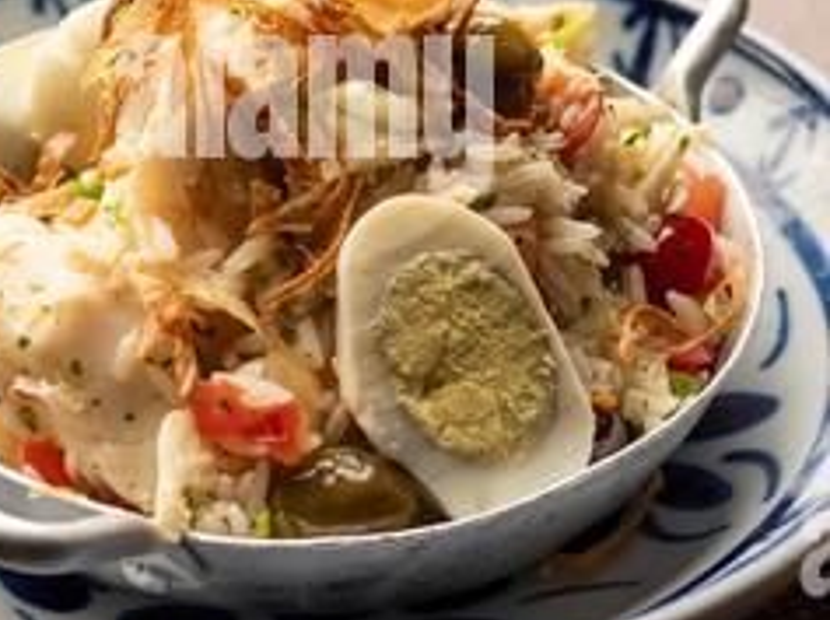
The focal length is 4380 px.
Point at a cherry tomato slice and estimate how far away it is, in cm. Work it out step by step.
Position in the image: (250, 422)
Opposite edges: (194, 397), (306, 446)
Apparent size = √((306 - 194)² + (446 - 397)²) = 122 px
Actual size ≈ 2.1 cm
Distance = focal length × actual size / apparent size = 4380 × 2.1 / 122 = 75.4 cm
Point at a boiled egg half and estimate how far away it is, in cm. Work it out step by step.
Position in the image: (457, 359)
Opposite edges: (379, 204), (527, 495)
Apparent size = √((527 - 379)² + (495 - 204)²) = 326 px
Actual size ≈ 5.7 cm
Distance = focal length × actual size / apparent size = 4380 × 5.7 / 326 = 76.6 cm
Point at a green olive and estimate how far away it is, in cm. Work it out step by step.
Position in the image: (344, 495)
Opposite edges: (271, 499), (422, 495)
Apparent size = √((422 - 271)² + (499 - 495)²) = 151 px
Actual size ≈ 2.6 cm
Distance = focal length × actual size / apparent size = 4380 × 2.6 / 151 = 75.4 cm
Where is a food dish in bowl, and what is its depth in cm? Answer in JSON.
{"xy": [302, 292], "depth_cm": 77.2}
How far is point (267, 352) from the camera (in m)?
0.768
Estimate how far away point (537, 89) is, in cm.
80.8
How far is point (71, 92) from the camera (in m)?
0.838
